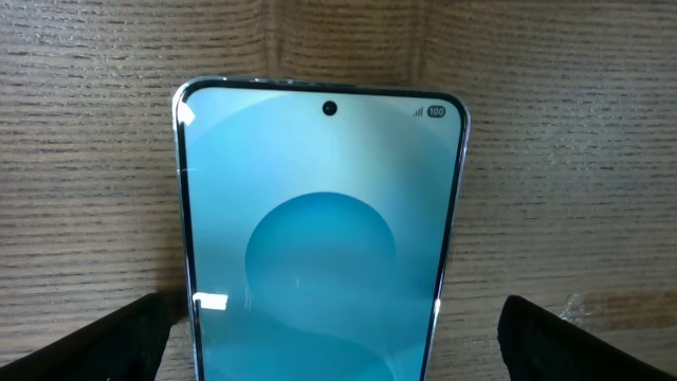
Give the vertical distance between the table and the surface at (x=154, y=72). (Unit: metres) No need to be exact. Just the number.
0.00
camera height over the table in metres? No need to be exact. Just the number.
0.09
